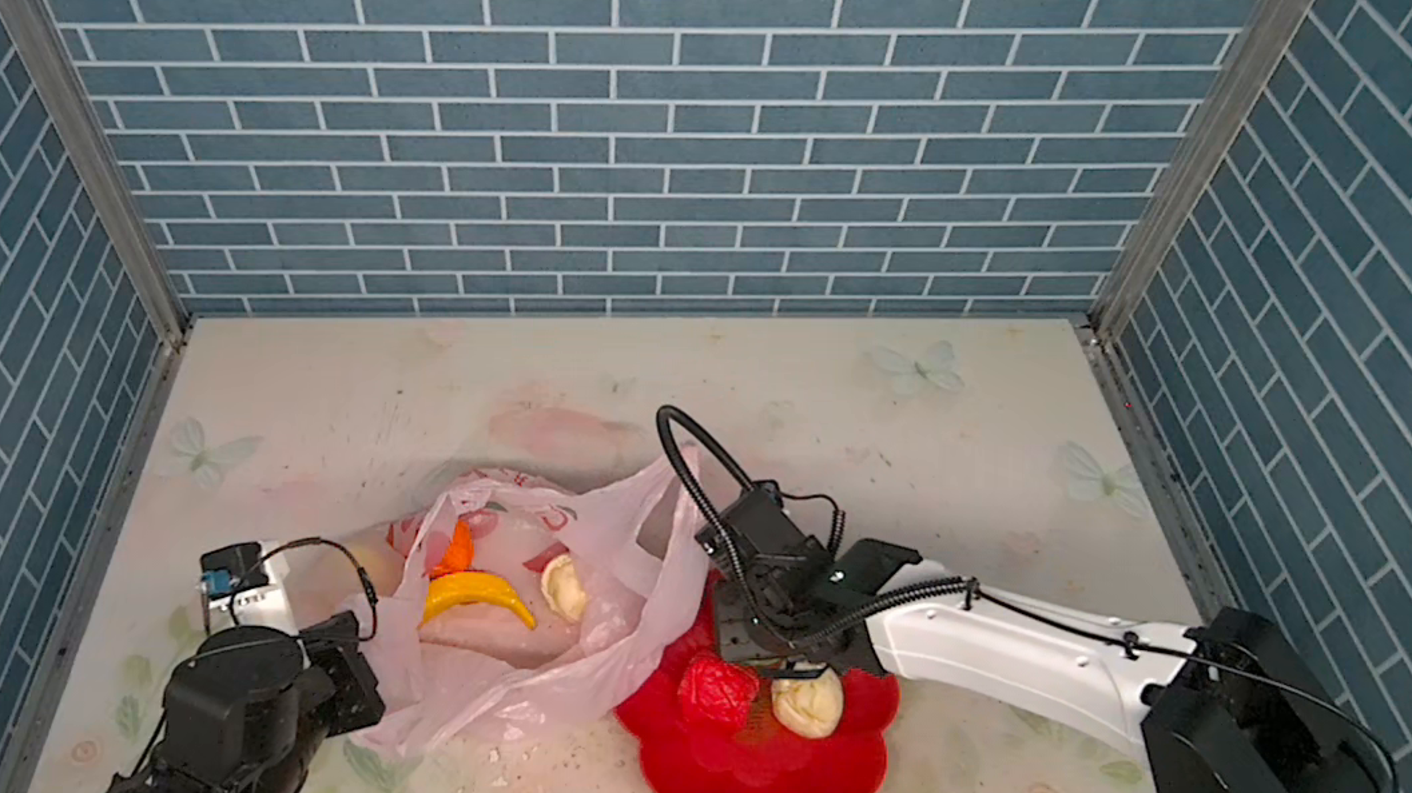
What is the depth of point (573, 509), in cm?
91.2
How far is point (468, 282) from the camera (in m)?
1.233
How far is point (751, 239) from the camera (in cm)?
117.8
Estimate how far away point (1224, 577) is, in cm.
106.2
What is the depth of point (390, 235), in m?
1.174
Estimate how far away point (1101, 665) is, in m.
0.506
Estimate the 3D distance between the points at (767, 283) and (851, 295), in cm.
11.3
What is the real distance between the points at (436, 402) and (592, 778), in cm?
47.7
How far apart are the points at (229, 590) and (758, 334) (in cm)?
77.4
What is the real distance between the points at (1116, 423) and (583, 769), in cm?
74.3
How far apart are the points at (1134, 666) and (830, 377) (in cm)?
71.1
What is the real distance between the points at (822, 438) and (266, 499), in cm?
61.9
